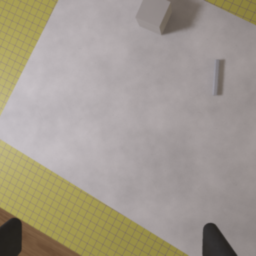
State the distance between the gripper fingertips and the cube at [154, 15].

Around 274 mm, I'd say.

